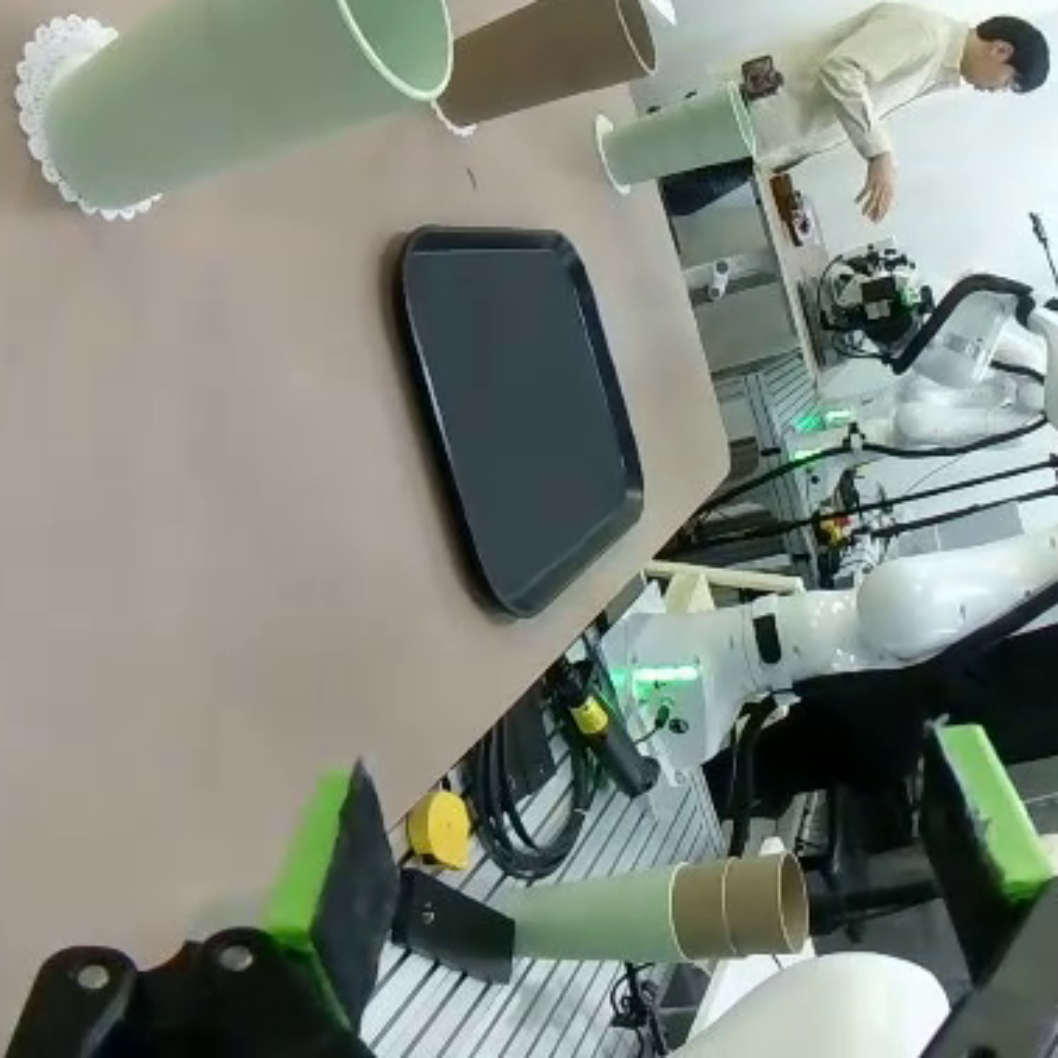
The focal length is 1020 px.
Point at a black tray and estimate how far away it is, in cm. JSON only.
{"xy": [522, 401], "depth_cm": 78.7}
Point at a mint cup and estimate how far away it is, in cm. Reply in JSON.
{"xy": [317, 32], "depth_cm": 30.2}
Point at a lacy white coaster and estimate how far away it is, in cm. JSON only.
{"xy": [62, 40], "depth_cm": 35.8}
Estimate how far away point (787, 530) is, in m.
2.677
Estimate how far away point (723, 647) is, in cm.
113.9
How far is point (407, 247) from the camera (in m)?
0.624
